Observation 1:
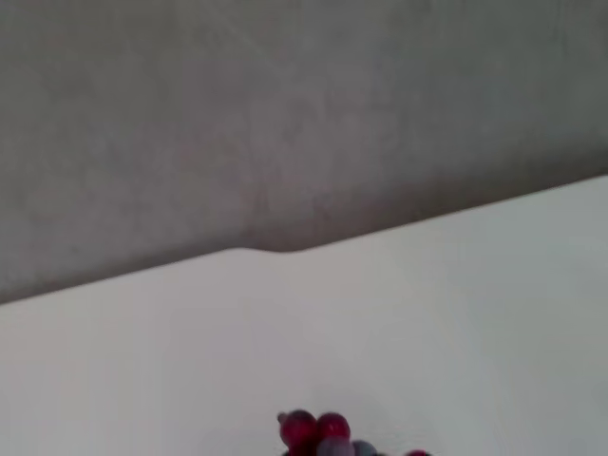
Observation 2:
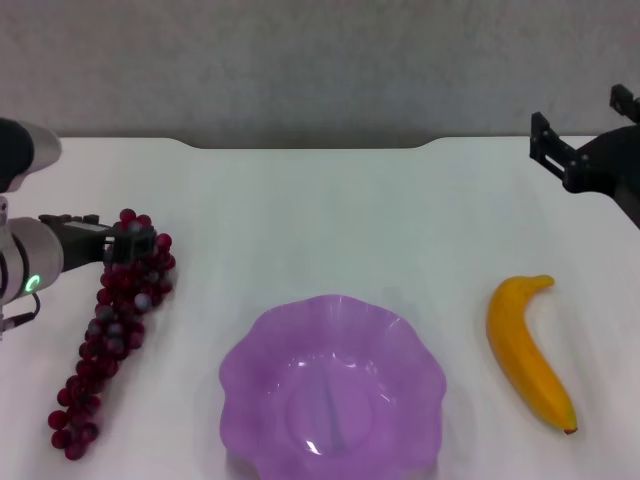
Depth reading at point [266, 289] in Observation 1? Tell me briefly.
About 17.5 in.

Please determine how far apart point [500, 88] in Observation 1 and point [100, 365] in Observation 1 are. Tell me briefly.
About 13.9 in apart.

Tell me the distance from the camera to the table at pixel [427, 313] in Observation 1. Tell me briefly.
Roughly 16.3 in.

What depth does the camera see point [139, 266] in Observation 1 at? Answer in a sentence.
Point [139, 266] in Observation 1 sits about 18.4 in away.

